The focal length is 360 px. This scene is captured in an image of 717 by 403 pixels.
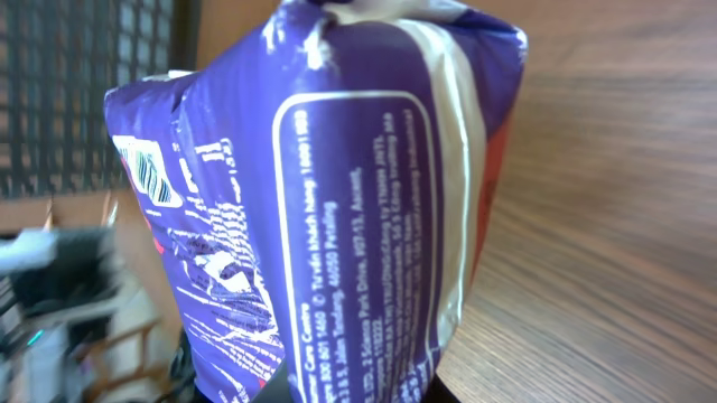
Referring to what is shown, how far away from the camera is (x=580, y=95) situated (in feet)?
0.73

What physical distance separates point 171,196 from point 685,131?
248 mm

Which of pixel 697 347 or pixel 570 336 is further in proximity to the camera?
pixel 570 336

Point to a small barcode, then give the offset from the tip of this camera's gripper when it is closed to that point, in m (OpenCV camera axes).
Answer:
(151, 172), offset (-0.063, -0.043, 0.017)

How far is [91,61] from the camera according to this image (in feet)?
1.42

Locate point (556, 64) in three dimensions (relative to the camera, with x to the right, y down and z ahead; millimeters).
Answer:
(129, -87, 231)

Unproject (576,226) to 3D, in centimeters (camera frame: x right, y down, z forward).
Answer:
(13.8, 1.7, 22.6)

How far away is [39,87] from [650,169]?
1.862 ft

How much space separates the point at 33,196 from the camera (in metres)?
0.44

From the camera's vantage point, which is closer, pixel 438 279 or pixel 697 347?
pixel 438 279

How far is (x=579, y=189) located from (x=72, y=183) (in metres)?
0.56

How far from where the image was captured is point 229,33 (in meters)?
0.48

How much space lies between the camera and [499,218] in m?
0.26

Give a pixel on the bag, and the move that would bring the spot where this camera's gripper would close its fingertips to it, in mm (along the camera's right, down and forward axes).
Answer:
(337, 202), offset (-2, -35, -41)

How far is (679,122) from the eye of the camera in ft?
0.64

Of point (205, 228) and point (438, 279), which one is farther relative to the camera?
point (205, 228)

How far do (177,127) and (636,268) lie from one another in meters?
0.24

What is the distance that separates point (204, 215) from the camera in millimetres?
108

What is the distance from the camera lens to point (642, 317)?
0.675ft
